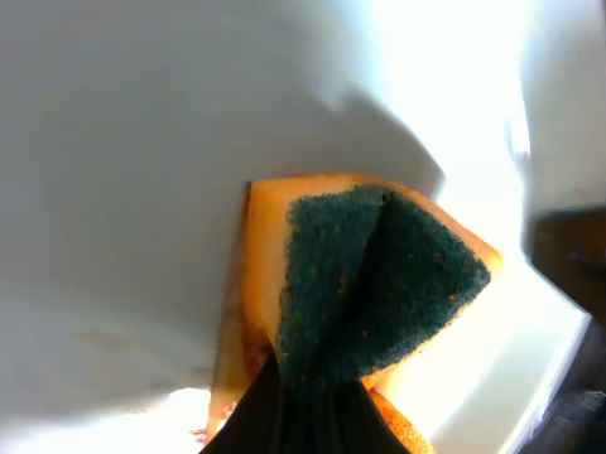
### Which is further into the scene, the surface at (171, 426) or the surface at (87, 105)? Tell me briefly.
The more distant is the surface at (171, 426).

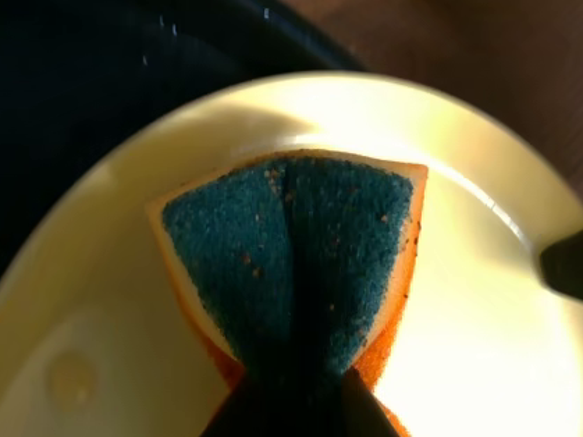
### Which is further into the scene, the surface at (379, 266) or the surface at (102, 138)? Tell me briefly.
The more distant is the surface at (102, 138).

